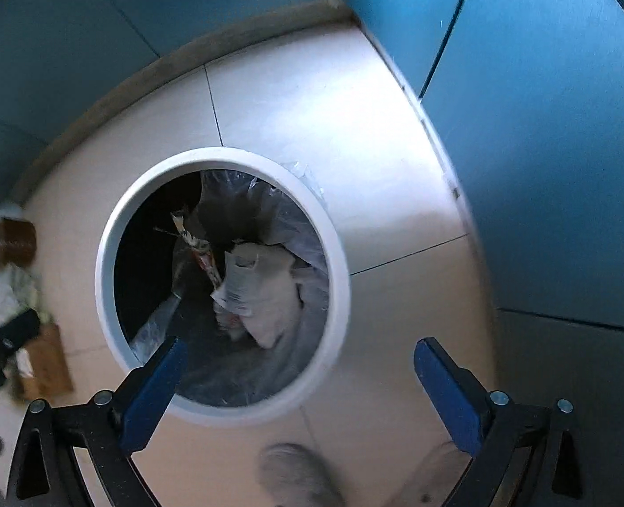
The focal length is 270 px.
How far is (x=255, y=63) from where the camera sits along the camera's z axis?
1.478 feet

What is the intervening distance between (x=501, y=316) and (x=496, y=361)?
0.318 ft

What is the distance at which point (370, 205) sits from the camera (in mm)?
418

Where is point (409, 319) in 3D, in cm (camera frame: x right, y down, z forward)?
(15.3, 10.2, 40.1)

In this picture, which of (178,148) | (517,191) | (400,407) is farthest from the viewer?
(178,148)

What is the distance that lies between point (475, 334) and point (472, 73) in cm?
38.6

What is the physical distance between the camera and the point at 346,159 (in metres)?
0.425

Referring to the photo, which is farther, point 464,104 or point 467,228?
point 467,228

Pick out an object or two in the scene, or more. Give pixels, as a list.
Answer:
- round white-rimmed trash bin [338,270]
- printed wrapper [202,255]
- cardboard box [43,368]

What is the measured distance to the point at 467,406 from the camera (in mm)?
63

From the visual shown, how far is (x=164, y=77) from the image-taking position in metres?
0.468

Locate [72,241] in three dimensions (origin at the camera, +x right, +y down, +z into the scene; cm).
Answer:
(-56.0, -3.3, 46.1)

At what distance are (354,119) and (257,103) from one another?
18.0cm

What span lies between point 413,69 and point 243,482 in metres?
0.809

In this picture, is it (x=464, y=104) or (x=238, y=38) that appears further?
(x=238, y=38)

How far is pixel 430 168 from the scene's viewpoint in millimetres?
413

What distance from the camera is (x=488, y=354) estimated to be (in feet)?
1.247

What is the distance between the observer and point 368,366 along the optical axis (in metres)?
0.401
